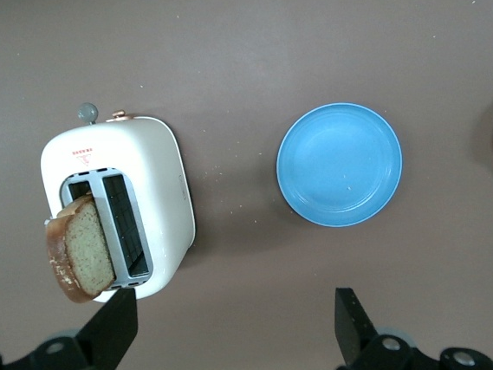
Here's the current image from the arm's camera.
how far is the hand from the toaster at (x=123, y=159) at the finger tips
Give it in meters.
About 0.274 m from the toaster at (x=123, y=159).
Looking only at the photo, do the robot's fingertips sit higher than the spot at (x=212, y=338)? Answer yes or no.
Yes.
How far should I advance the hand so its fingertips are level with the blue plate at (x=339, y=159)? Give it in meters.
Looks like 0.387 m.
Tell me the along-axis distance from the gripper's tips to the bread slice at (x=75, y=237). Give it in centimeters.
About 18.7 cm along the axis.
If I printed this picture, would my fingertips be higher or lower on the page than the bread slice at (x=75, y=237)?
In the picture, the fingertips appear lower than the bread slice at (x=75, y=237).
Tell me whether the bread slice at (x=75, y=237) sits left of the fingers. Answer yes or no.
yes
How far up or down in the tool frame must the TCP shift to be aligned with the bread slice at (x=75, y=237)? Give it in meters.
It's 0.029 m down.
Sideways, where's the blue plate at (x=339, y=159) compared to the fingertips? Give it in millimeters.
141 mm right or so.
